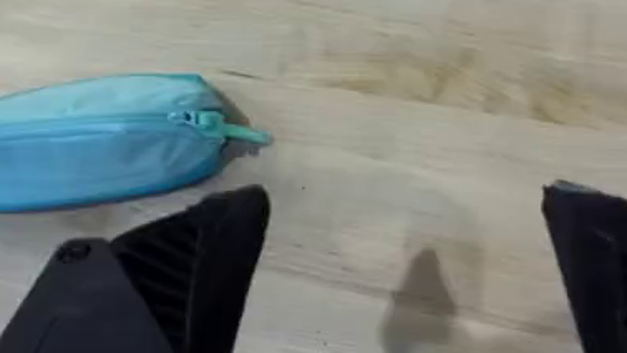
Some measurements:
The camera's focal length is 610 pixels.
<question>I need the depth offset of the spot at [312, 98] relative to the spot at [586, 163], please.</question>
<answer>approx. 6.8 centimetres</answer>
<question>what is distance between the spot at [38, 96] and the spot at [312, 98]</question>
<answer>approx. 17.7 centimetres</answer>
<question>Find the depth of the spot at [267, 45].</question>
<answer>approx. 46.2 centimetres</answer>
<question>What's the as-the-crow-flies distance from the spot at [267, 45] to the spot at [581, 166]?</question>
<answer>approx. 24.3 centimetres</answer>
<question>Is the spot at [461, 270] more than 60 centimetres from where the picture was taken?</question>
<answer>no</answer>
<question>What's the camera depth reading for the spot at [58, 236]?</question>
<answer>approx. 47.3 centimetres</answer>
